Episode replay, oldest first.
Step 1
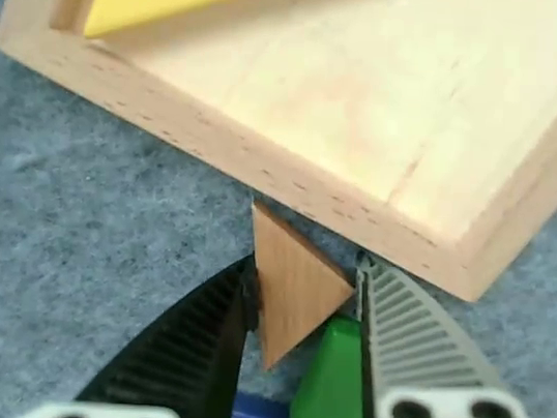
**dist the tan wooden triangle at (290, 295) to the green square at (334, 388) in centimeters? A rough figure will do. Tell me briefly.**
approx 3 centimetres

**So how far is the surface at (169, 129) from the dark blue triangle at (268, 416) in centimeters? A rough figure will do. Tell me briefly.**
8 centimetres or so.

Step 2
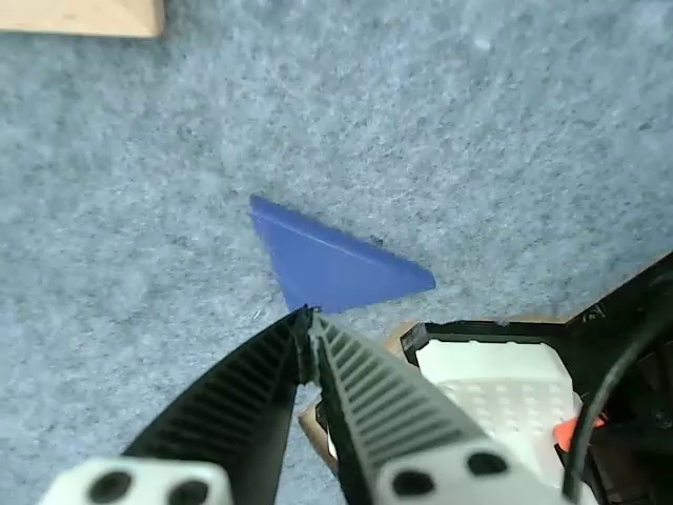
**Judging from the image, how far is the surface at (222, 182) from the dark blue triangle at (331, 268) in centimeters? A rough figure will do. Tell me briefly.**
Estimated: 4 centimetres.

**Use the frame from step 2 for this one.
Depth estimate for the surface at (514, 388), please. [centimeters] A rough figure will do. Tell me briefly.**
18 centimetres or so.

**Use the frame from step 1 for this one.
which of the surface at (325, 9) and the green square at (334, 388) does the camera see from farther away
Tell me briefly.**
The green square at (334, 388).

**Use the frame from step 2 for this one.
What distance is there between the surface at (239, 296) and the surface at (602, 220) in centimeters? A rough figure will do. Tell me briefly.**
About 12 centimetres.

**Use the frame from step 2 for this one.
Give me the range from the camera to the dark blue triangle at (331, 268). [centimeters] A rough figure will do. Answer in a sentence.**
It's about 15 centimetres away.

